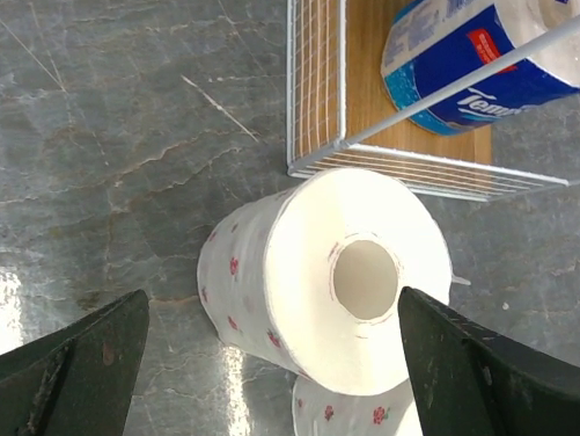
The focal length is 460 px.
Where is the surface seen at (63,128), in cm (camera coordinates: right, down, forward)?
(-13.9, -5.5, 27.6)

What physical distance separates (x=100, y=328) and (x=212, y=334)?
0.197 m

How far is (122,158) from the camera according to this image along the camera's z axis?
28.8 cm

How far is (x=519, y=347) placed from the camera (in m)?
0.094

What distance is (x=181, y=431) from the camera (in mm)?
284

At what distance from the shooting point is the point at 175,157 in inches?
11.94

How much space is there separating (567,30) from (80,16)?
27.0 cm

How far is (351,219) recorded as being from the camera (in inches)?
8.63

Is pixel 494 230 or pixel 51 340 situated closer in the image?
pixel 51 340

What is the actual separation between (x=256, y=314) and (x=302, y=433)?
0.141 metres

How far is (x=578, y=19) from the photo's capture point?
14.1 cm

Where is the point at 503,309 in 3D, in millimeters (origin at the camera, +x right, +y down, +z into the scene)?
(195, 83, 415)

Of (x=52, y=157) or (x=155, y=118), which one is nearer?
(x=52, y=157)

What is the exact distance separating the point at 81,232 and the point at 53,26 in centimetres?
12.9

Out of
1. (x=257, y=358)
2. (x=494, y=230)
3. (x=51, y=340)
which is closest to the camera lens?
(x=51, y=340)

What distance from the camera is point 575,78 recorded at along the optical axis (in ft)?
0.940

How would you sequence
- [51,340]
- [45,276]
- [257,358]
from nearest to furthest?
[51,340], [45,276], [257,358]

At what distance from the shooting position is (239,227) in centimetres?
25.3

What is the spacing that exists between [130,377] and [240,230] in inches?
5.03

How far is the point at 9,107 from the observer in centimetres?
26.5

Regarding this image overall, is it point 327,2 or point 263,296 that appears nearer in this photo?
point 263,296

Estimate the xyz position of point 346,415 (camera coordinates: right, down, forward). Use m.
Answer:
(0.033, 0.115, 0.258)

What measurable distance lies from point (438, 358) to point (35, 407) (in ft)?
0.289
